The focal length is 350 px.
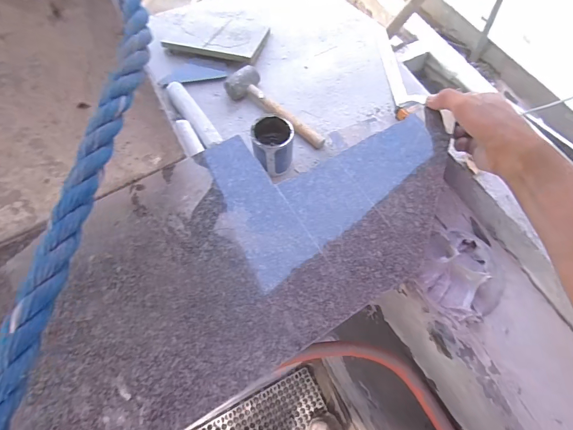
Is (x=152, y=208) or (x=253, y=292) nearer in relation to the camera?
(x=253, y=292)

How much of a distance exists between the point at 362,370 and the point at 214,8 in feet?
4.382

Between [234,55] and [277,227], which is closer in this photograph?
[277,227]

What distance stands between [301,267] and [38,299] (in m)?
0.218

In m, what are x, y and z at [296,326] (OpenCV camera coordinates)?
(0.010, 0.106, 0.330)

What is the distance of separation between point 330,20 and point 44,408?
1.339m

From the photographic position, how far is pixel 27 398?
0.312 m

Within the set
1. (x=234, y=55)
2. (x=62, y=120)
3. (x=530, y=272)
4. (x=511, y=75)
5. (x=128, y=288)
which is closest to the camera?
(x=62, y=120)

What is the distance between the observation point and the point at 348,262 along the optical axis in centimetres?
35.5

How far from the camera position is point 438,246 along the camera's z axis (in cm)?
41.3

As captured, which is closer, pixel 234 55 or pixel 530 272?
pixel 530 272

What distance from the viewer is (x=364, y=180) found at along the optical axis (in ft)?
1.311

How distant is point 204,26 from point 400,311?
112.9 cm

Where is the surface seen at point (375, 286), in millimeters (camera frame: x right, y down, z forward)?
(90, 71, 344)

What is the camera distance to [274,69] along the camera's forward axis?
1.106 meters

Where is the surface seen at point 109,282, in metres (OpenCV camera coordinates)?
(-0.177, 0.068, 0.358)

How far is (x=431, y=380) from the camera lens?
447mm

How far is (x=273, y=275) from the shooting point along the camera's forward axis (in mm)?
354

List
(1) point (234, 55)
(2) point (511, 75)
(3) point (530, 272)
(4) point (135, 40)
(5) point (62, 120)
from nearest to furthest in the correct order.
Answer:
(4) point (135, 40) < (5) point (62, 120) < (3) point (530, 272) < (1) point (234, 55) < (2) point (511, 75)

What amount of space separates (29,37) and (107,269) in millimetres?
213

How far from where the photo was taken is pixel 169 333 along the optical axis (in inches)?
13.11

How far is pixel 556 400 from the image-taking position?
332 mm

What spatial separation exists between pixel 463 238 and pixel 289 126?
53.4cm
